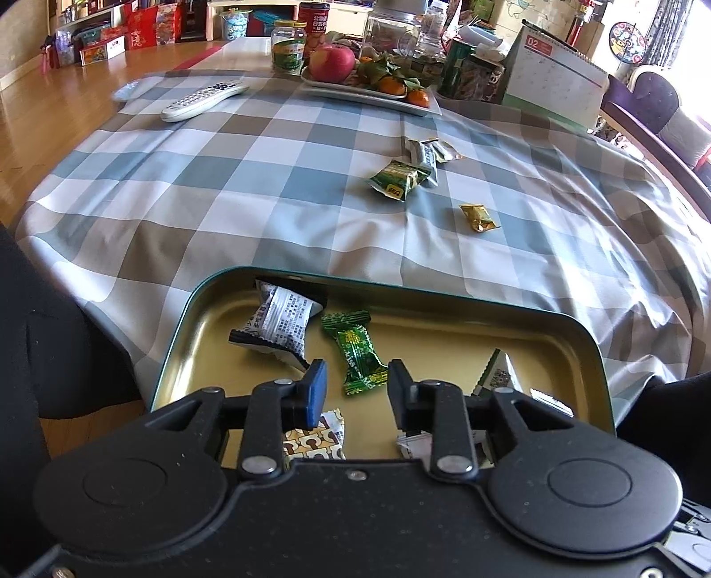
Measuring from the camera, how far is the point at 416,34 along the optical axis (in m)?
0.61

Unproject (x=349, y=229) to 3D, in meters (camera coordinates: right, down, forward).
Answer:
(-0.009, -0.056, 0.304)

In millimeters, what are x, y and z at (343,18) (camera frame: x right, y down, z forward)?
(-107, -1942, 1778)

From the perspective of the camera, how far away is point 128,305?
0.23m

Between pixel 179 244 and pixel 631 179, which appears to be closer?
pixel 179 244

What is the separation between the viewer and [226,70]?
54.0 cm

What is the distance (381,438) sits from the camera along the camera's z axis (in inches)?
7.59

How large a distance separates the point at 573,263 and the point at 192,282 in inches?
16.25

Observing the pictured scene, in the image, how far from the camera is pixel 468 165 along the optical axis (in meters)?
0.44

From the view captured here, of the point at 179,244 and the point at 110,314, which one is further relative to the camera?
the point at 179,244

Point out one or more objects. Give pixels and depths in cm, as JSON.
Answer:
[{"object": "green-rimmed tin tray", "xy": [445, 347], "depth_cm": 23.6}, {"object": "grey-white stick packet", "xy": [425, 156], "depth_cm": 37.9}, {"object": "apple", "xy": [333, 62], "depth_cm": 44.1}, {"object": "gold candy", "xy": [478, 217], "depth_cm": 33.5}, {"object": "remote", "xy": [205, 98], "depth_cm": 40.4}, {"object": "desk calendar", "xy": [551, 85], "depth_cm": 50.1}]

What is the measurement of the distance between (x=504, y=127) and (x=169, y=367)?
664 mm

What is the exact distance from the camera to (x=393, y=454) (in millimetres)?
188

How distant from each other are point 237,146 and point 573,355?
1.419ft

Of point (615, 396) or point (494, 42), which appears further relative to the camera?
point (494, 42)

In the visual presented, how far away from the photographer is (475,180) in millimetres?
414

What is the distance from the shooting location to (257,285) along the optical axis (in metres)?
0.22

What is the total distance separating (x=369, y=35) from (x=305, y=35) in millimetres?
235
